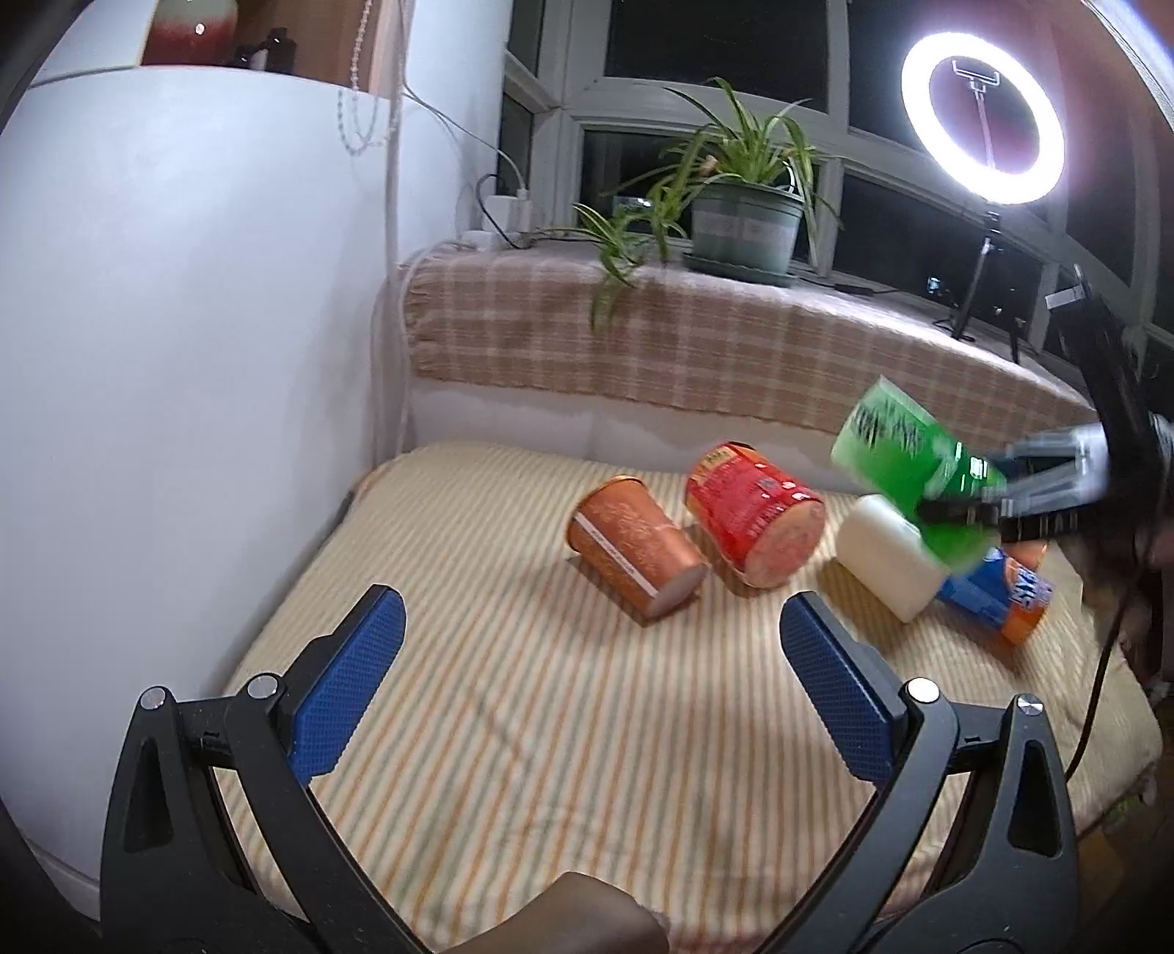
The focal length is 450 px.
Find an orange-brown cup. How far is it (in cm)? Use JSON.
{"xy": [635, 544], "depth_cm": 29.0}
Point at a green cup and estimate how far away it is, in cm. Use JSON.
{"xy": [903, 459], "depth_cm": 21.3}
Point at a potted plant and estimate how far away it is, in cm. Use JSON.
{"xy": [745, 213], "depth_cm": 43.8}
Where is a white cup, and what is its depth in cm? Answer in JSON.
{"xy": [888, 555], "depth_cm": 29.1}
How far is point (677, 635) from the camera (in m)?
0.291
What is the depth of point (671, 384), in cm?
45.3
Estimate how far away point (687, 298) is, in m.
0.410
